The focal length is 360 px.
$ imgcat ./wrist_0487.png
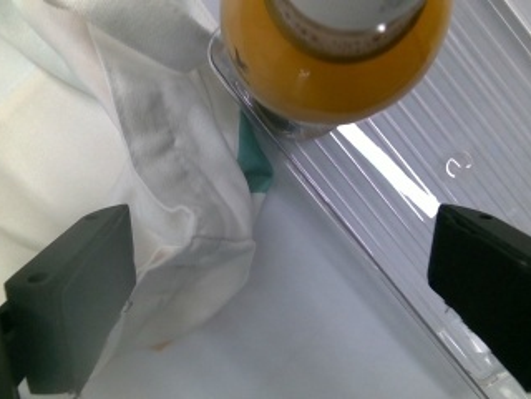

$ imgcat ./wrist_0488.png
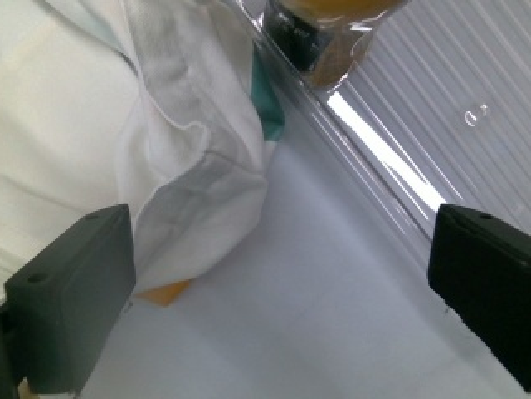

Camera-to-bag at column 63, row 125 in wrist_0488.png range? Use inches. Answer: Roughly 9.0 inches from the viewpoint.
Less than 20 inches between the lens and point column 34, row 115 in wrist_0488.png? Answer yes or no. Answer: yes
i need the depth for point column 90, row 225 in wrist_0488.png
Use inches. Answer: The camera is 3.2 inches from point column 90, row 225 in wrist_0488.png.
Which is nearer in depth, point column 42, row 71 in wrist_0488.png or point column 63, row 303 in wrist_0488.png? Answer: Point column 63, row 303 in wrist_0488.png.
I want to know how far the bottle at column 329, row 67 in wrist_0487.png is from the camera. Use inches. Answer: Depth: 3.7 inches.
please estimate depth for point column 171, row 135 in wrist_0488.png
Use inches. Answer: Looks like 6.7 inches.
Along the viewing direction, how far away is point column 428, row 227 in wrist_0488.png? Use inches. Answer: I'd estimate 9.0 inches.
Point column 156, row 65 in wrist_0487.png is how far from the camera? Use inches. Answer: It's roughly 6.0 inches from the lens.
